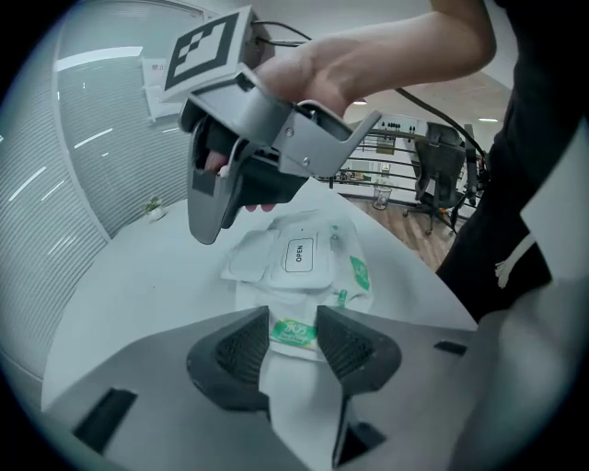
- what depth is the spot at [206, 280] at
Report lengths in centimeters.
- around 18 cm
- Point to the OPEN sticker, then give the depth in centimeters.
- [299, 257], 14 cm
